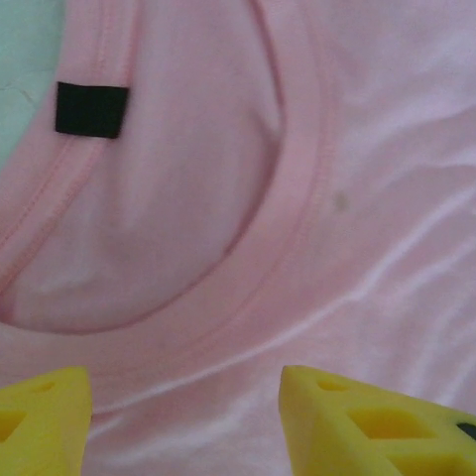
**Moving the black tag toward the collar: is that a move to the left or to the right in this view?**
right

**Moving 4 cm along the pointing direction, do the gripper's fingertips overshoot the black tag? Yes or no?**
no

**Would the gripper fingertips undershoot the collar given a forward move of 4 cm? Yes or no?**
yes

